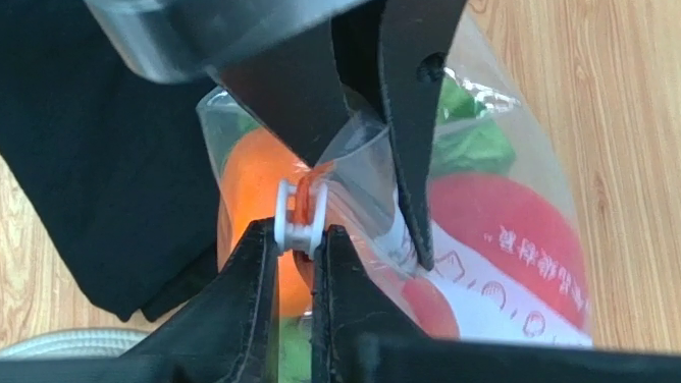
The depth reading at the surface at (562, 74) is 0.433 metres.
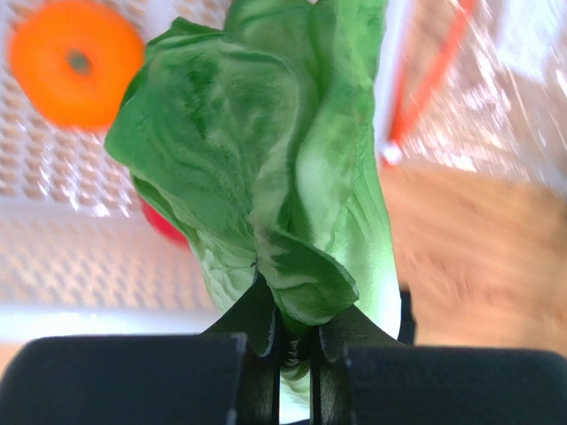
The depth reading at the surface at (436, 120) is 0.365 metres.
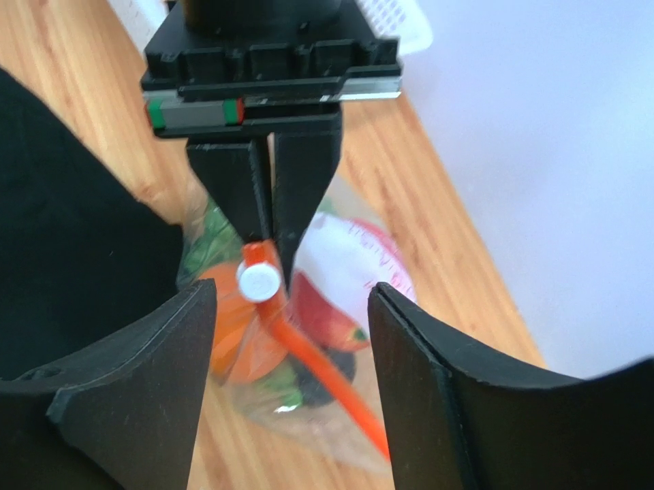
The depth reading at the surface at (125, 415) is 0.070 metres.
